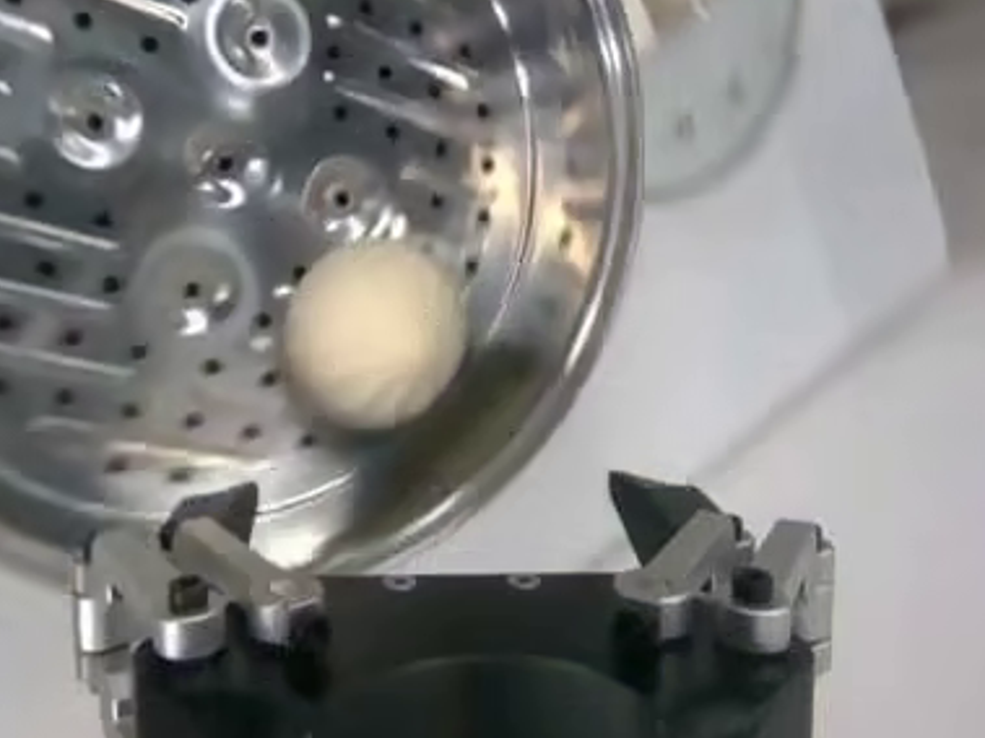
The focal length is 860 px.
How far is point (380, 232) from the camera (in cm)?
35.8
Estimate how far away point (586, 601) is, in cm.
15.5
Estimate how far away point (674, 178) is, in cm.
60.6
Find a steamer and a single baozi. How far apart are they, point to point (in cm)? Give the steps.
Steamer: pixel (188, 196), depth: about 33.2 cm
Single baozi: pixel (375, 331), depth: about 32.8 cm
Offset across the image: about 9.0 cm
Depth offset = 33.2 - 32.8 = 0.4 cm
Straight-line distance = sqrt(offset across the image^2 + depth offset^2) = sqrt(9.0^2 + 0.4^2) = 9.0 cm
